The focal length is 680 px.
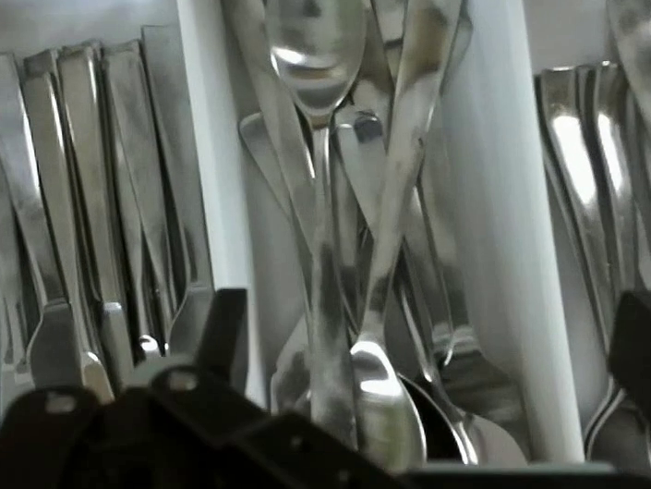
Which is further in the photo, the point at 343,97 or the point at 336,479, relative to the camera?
the point at 343,97

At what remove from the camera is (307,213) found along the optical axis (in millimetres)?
280

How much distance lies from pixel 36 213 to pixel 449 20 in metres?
0.187

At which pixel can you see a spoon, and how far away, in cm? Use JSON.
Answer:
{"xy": [323, 184], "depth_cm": 27.7}

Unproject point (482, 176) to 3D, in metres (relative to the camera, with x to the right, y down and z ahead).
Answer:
(0.063, -0.027, 0.274)

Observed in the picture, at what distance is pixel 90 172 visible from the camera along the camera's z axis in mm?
278

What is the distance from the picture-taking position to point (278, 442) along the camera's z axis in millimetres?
92

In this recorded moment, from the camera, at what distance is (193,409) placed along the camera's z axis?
0.106m

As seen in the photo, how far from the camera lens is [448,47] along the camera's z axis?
27.3cm

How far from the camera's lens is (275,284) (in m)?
0.284

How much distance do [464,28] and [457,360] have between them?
0.440 ft

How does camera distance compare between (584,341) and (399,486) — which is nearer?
(399,486)

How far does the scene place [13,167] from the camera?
0.279 metres

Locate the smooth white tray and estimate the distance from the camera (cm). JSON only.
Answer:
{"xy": [211, 137], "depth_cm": 26.0}

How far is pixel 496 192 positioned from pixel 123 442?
19.5cm

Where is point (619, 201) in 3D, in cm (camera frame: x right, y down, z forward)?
(11.5, -1.7, 27.1)

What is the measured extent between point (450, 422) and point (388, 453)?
0.105ft

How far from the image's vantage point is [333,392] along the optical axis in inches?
10.08

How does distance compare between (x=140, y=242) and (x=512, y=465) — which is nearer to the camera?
(x=512, y=465)
